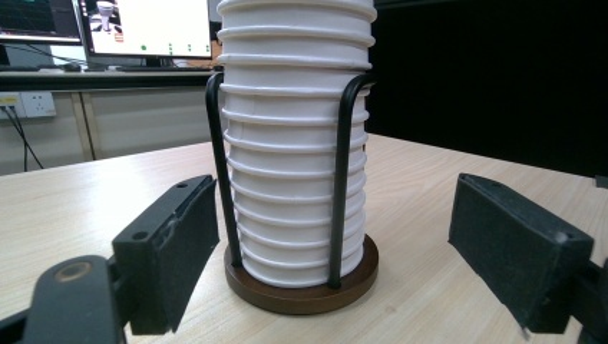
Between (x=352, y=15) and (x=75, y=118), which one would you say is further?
(x=75, y=118)

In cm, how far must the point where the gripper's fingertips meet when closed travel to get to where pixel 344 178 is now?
4.8

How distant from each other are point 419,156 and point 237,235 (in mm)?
375

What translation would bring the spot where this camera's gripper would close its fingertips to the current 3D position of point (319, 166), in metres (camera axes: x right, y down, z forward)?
(-0.002, -0.010, 0.049)

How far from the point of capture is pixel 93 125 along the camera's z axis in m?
1.26

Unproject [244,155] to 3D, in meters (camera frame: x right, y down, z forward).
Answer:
(-0.032, -0.009, 0.169)

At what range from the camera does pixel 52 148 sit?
1183mm

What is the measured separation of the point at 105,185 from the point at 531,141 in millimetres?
793

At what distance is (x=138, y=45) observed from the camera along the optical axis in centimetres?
153.7

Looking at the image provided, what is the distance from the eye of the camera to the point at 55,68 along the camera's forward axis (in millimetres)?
1301

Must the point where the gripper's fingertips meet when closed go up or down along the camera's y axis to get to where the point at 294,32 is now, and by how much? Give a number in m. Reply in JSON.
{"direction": "up", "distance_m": 0.070}

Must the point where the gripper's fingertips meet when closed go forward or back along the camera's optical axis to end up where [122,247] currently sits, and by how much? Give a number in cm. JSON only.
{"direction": "back", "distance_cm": 4.8}

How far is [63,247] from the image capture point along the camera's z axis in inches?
9.49

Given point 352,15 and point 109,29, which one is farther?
point 109,29

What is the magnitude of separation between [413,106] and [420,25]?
0.21 m

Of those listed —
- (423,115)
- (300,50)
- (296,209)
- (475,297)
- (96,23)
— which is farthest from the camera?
(96,23)

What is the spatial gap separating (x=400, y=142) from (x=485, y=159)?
0.478 feet

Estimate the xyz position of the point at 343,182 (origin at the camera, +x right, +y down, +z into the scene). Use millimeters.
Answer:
(20, 5, 160)

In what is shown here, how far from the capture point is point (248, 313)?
0.595 feet

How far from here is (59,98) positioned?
116.0 centimetres

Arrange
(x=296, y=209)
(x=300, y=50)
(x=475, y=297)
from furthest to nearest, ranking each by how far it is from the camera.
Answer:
(x=475, y=297) > (x=296, y=209) > (x=300, y=50)

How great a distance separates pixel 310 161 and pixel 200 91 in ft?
4.91

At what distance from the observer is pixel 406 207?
12.51 inches

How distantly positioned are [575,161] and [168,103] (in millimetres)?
1454

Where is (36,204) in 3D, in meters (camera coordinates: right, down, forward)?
(-0.272, 0.032, 0.313)

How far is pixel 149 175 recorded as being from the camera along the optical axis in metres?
0.40

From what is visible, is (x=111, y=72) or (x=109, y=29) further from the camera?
(x=109, y=29)
